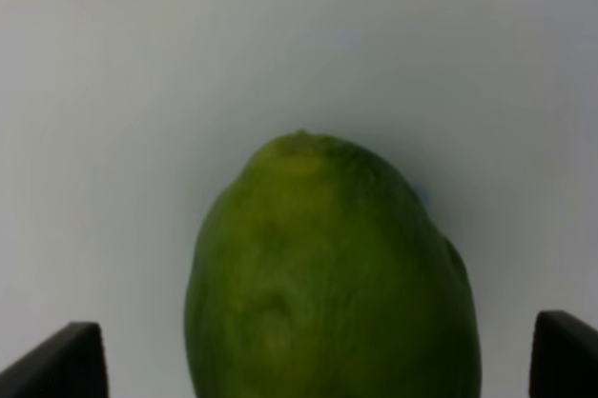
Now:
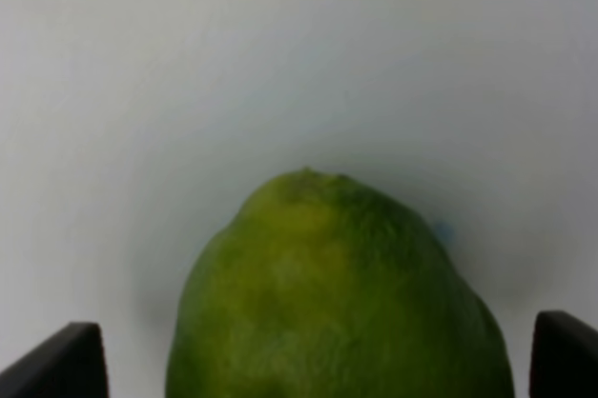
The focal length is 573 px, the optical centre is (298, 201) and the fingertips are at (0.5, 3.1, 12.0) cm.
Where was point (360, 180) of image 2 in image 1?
[346, 138]
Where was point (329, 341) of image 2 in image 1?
[320, 257]
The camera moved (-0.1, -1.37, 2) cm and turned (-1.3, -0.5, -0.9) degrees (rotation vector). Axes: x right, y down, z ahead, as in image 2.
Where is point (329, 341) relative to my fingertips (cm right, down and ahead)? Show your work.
Match in image 1: (320, 257)
Lens distortion: small
Without the rotation = (320, 257) rotated by (1.3, 0.5, 0.9) degrees = (324, 244)
Parallax in y = 244 - 341 = -97 px
Pixels from centre = 244 - 201 = 43 px
Depth = (focal length × move down - pixels from centre × move ahead) / parallax = (573 × (-1.37) - 43 × 2) / (-97) = (-785.01 - 86) / (-97) = -871.01 / (-97) = 9.0 cm
Right of the camera = (x - centre x) × depth / focal length = (329 - 298) × 9.0 / 573 = 0.5 cm
Down from the camera = (y - centre y) × depth / focal length = (341 - 201) × 9.0 / 573 = 2.2 cm
Offset = (right, down, depth) - fingertips = (0.5, 2.2, 9.0) - (0.5, 3.1, 12.0) = (0.0, -0.9, -3.0) cm
Is that point where the fingertips would close? no
